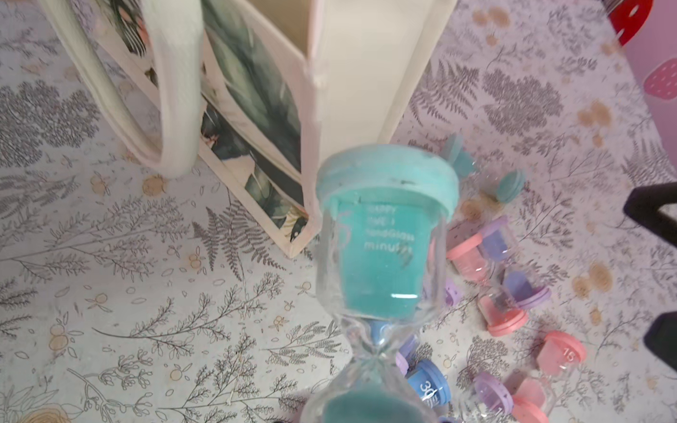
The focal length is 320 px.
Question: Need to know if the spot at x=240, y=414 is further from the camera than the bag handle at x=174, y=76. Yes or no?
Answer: Yes.

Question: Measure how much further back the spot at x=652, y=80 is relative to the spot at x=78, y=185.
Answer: Estimated 9.6 in.

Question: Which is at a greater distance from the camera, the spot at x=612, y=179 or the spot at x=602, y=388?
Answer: I think the spot at x=612, y=179.

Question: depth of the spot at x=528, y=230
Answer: The camera is 15.6 in from the spot at x=528, y=230.

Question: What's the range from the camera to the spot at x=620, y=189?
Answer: 17.8 in from the camera.

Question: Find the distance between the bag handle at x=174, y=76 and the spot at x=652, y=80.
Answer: roughly 30.9 in

